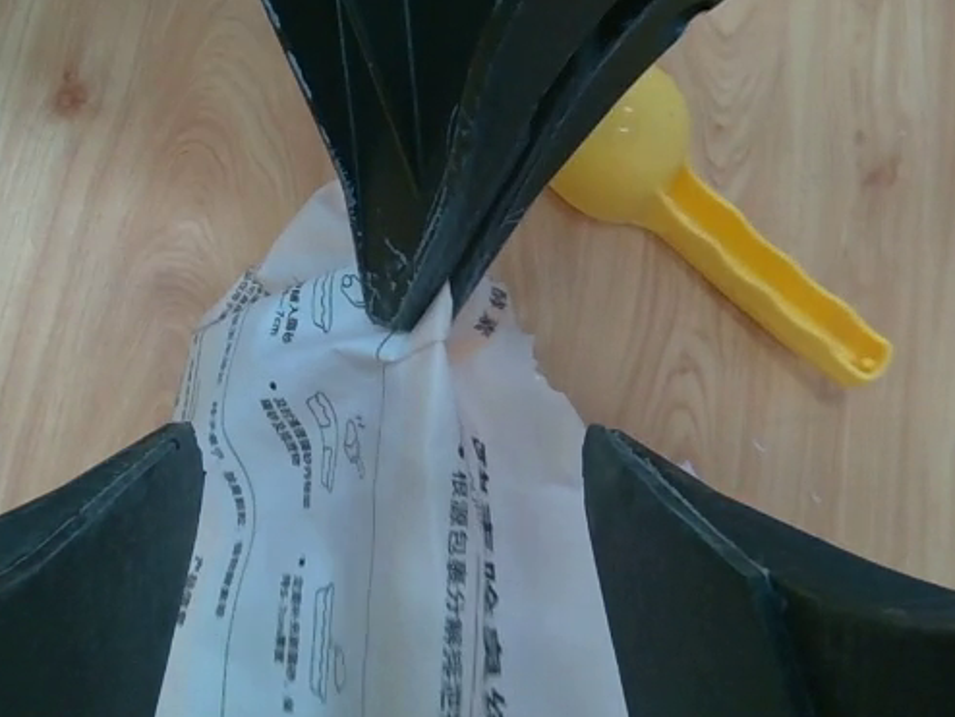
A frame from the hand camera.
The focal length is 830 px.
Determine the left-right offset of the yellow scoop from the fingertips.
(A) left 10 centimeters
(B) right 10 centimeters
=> B
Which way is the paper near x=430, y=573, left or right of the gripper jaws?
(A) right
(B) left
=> A
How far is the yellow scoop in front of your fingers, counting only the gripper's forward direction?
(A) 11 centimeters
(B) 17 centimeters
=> B
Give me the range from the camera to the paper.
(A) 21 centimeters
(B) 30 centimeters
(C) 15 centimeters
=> C
